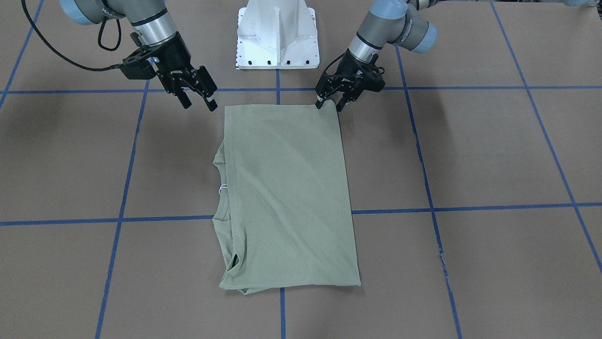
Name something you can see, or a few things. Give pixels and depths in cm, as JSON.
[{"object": "olive green long-sleeve shirt", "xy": [283, 213], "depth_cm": 80.8}]
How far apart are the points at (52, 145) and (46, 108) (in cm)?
12.9
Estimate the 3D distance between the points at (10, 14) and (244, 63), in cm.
79.6
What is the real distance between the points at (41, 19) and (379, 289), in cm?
134.0
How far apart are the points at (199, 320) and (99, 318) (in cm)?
21.8
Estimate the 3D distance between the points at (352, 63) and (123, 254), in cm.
72.6
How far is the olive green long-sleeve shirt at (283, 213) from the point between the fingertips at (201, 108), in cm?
32.4
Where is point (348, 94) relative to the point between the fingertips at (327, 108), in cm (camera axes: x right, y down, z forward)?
5.5, -3.0, -4.1
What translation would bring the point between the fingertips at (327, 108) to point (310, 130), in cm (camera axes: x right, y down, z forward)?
-5.0, 6.7, -2.7
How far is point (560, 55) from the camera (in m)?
1.122
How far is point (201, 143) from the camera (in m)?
0.910
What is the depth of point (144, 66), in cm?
61.0
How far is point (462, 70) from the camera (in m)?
1.065
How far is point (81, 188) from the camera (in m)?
0.842
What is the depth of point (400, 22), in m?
0.754
